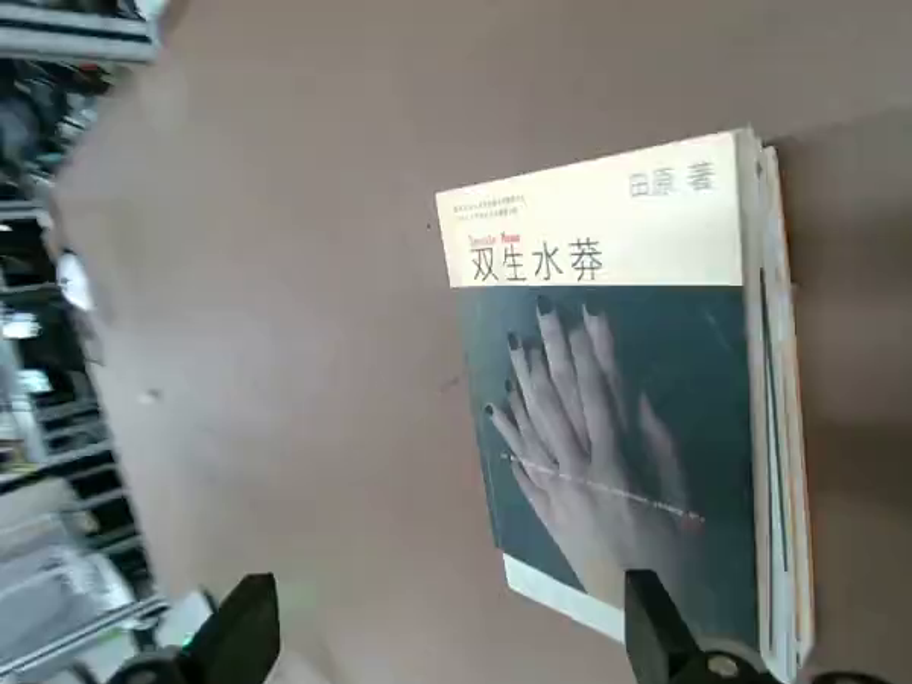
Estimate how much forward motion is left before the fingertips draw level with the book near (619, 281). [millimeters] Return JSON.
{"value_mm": 91}

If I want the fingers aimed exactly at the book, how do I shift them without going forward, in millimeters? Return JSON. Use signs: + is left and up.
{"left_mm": -61, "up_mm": 79}

